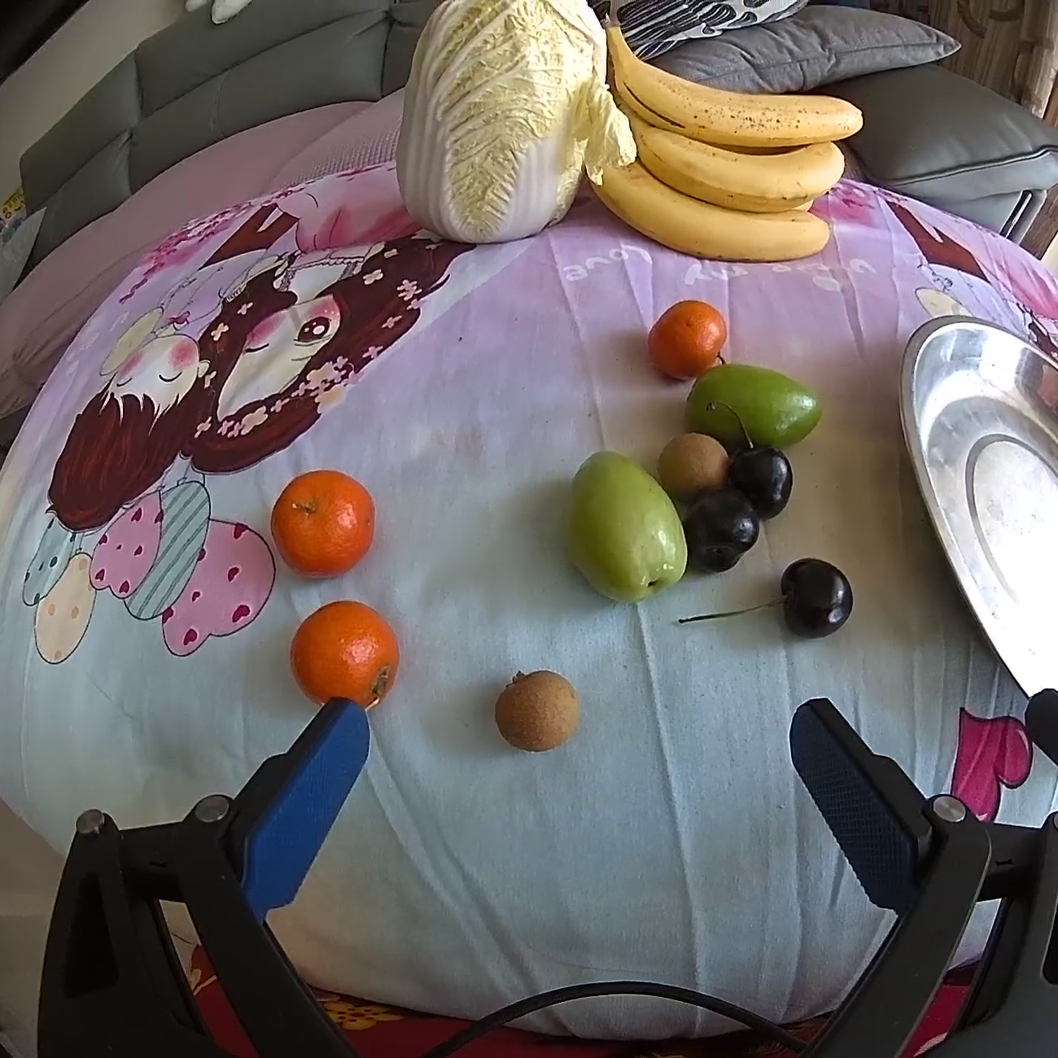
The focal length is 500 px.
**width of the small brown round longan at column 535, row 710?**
2.4 cm.

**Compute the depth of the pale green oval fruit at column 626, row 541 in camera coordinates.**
14.7 cm.

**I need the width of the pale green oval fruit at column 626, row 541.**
4.6 cm.

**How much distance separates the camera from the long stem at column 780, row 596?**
16.6 cm.

